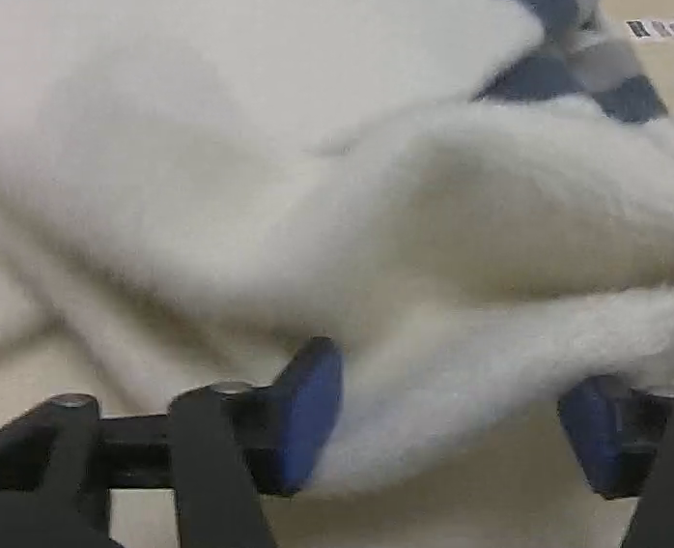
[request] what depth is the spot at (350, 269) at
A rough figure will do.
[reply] 15 centimeters or so.
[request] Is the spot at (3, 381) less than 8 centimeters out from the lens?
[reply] no
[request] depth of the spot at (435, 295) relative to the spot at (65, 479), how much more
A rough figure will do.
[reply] 7 centimeters more distance.
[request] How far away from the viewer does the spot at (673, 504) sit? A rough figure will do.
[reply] About 7 centimeters.
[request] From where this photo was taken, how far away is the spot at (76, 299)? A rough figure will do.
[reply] Maybe 19 centimeters.
